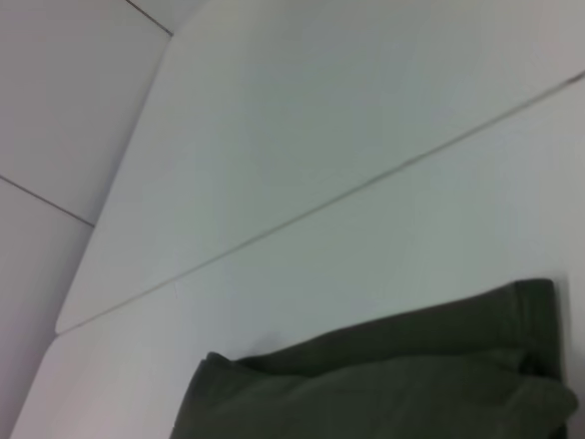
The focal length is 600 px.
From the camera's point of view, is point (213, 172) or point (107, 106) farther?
point (107, 106)

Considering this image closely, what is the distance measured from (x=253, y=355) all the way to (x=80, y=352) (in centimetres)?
35.7

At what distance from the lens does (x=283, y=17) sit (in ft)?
2.407

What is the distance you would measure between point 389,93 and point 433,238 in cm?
15.7

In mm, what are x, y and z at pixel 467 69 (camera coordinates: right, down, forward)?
(115, -98, 397)

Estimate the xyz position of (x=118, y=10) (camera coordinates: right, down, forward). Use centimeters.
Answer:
(-30.7, -37.0, 109.1)

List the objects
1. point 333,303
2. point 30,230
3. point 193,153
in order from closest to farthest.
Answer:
point 333,303
point 193,153
point 30,230

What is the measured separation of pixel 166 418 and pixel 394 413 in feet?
0.925

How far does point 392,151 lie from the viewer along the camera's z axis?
0.417 meters

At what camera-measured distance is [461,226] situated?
33.0 cm

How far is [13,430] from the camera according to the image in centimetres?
80.8

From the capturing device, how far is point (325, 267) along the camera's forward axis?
41.1 centimetres

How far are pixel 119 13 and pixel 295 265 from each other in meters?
0.819

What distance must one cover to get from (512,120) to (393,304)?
4.84 inches

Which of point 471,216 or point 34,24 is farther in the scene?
point 34,24

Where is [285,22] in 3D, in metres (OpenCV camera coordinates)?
(-0.008, -0.232, 0.717)

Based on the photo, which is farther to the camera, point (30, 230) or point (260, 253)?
point (30, 230)

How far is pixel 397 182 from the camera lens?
39.5 cm

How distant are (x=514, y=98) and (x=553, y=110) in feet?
0.105

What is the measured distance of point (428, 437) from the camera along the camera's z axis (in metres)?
0.223

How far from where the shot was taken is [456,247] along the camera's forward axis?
1.067ft

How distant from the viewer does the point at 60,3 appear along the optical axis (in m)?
1.018

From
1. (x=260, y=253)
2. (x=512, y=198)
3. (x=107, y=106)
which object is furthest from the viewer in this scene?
(x=107, y=106)
